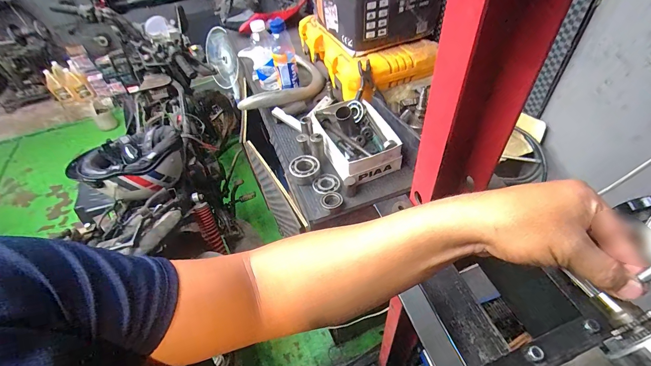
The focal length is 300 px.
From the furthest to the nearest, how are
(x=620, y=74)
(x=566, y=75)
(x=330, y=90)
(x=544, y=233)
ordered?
(x=330, y=90) > (x=566, y=75) > (x=620, y=74) > (x=544, y=233)

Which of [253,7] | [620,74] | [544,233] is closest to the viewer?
[544,233]

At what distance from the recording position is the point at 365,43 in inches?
31.28

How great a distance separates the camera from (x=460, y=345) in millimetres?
327

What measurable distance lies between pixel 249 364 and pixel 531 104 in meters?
1.350

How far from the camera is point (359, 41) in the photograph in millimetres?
796

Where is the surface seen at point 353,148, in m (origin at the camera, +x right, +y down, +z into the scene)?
(0.066, -0.081, 0.704)

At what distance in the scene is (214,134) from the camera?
1870 mm

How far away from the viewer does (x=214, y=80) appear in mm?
2548

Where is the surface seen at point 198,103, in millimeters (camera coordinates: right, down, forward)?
(-684, -430, 1641)

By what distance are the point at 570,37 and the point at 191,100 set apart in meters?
1.525

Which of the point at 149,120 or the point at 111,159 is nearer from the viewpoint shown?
the point at 111,159

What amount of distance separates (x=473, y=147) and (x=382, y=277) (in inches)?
7.68

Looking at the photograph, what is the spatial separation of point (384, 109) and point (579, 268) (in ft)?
1.829

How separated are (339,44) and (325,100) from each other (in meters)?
0.153

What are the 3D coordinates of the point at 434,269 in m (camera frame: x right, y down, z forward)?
(0.098, 0.078, 0.273)

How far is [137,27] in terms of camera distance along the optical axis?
129.3 cm

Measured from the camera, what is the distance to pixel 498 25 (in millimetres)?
255

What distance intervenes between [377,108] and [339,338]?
1.021m

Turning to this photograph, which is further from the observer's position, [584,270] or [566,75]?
[566,75]

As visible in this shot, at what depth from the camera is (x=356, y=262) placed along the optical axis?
277 mm

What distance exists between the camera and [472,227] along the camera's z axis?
24.3cm

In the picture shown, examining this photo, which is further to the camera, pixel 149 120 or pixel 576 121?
pixel 149 120
